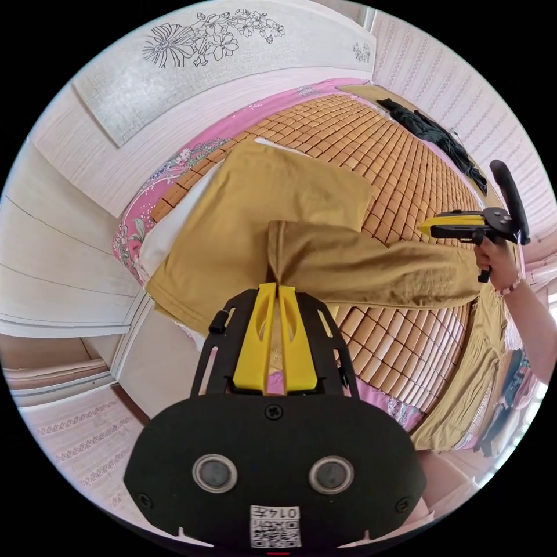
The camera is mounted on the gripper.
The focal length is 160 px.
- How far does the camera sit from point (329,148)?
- approximately 33.4 cm
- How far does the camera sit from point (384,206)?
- approximately 31.2 cm
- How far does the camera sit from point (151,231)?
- approximately 24.0 cm
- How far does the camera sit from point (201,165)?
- approximately 31.0 cm
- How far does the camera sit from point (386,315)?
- approximately 27.0 cm
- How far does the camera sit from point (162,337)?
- approximately 90.0 cm
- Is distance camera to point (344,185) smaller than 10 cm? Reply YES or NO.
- NO
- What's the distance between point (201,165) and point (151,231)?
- approximately 21.1 cm
